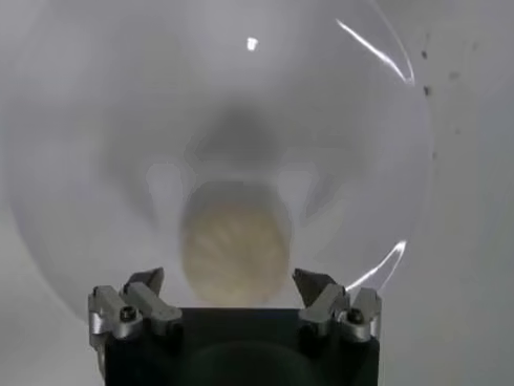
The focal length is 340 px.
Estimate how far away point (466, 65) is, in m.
0.286
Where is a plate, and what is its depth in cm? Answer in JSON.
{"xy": [85, 158], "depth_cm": 25.7}
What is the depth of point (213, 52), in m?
0.262
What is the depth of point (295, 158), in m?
0.275
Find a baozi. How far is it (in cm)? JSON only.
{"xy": [233, 244], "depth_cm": 26.7}
